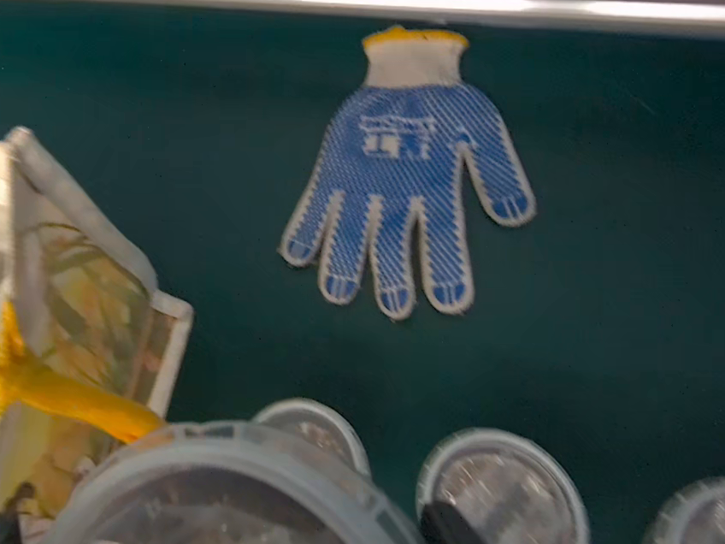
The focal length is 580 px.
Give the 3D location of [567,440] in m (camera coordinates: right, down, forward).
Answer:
(0.102, 0.084, 0.367)

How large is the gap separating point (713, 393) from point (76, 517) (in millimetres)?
367

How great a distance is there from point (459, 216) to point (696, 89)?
168 mm

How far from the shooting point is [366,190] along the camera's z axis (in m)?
0.424

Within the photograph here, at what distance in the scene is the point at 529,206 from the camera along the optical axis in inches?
16.43

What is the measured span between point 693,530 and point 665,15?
0.915 feet

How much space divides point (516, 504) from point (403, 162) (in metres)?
0.217

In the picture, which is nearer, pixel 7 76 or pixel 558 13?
pixel 558 13

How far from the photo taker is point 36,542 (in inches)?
3.03

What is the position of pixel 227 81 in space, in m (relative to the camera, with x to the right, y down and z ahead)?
(-0.117, -0.154, 0.480)

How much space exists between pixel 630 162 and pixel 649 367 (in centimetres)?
12.4

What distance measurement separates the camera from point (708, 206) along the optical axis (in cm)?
41.5

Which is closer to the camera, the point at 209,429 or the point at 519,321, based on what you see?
the point at 209,429

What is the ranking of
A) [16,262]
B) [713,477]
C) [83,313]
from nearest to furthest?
[16,262] < [83,313] < [713,477]

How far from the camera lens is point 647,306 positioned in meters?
0.394

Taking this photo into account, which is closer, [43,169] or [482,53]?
[43,169]

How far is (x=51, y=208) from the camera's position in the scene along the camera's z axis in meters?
0.219

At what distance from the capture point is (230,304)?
15.96 inches

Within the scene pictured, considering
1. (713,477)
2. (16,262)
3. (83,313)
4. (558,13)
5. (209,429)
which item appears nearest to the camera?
(209,429)

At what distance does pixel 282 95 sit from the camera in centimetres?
47.0

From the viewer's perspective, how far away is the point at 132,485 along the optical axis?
7.9 centimetres

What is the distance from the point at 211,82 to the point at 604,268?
317mm

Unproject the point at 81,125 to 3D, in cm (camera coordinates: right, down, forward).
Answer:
(-25.8, -12.7, 47.9)
